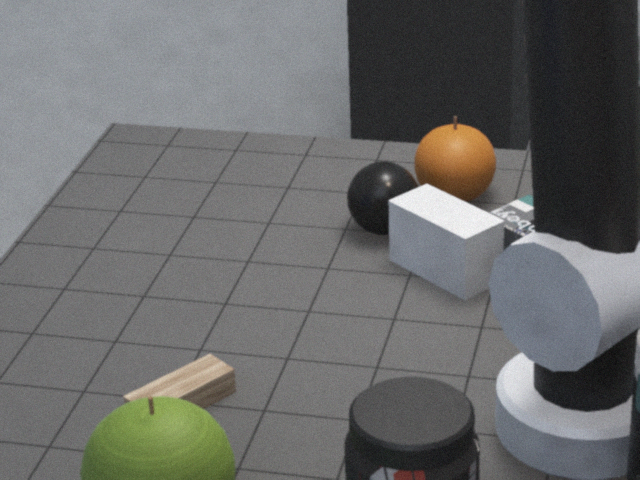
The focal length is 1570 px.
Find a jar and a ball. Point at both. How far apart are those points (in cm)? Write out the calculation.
Jar: pixel (412, 432), depth ≈ 72.2 cm
Ball: pixel (377, 194), depth ≈ 109.9 cm
Offset across the image ≈ 12.1 cm
Depth offset = 109.9 - 72.2 = 37.7 cm
Straight-line distance = sqrt(offset across the image^2 + depth offset^2) = sqrt(12.1^2 + 37.7^2) = 39.6 cm
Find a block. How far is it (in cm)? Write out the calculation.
Pixel: (444, 240)
Edge pixels: (423, 277), (459, 200)
Size in pixels = sqrt((459 - 423)^2 + (277 - 200)^2) = 85 px
True size ≈ 5.8 cm
Distance = focal length * true size / size in pixels = 1570 * 5.8 / 85 = 107.1 cm
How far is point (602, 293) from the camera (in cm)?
81.4
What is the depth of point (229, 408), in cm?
94.9
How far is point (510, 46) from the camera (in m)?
2.454
